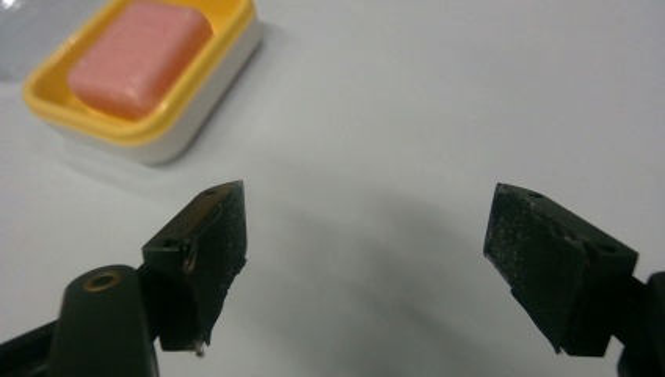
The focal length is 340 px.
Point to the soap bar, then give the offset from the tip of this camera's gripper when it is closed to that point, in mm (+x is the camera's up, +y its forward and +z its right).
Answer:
(135, 54), offset (83, 75, -117)

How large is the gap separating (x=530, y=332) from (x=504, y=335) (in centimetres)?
1.2

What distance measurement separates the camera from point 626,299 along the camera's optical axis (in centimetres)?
6.5

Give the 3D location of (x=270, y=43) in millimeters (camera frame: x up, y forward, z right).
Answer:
(106, 247, -44)

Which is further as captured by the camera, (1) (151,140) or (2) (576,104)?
(2) (576,104)

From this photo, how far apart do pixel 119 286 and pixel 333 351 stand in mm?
110

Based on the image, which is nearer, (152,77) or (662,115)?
(152,77)

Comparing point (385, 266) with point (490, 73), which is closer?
point (385, 266)

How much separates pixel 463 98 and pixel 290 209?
0.425 ft

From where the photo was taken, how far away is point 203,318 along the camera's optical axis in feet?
0.236

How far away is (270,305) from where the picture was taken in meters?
0.161

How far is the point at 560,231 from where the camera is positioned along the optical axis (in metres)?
0.071

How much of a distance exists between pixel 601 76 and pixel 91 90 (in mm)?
307

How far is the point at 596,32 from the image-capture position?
23.8 cm

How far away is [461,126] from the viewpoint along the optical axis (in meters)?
0.205

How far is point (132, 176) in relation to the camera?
19.9 centimetres

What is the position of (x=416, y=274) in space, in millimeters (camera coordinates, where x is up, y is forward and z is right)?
(-41, 165, 41)

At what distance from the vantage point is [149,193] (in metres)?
0.193
